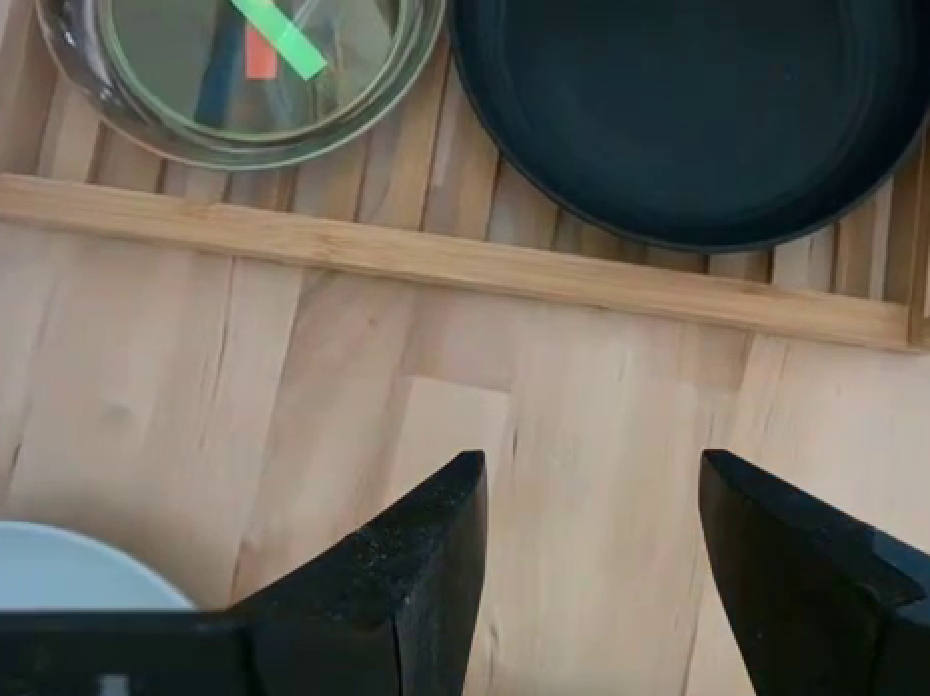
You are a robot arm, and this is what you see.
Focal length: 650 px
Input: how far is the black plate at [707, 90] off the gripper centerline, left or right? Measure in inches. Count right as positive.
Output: 2.3
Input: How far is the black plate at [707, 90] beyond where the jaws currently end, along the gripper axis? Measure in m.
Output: 0.193
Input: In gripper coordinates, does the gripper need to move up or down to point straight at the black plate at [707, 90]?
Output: up
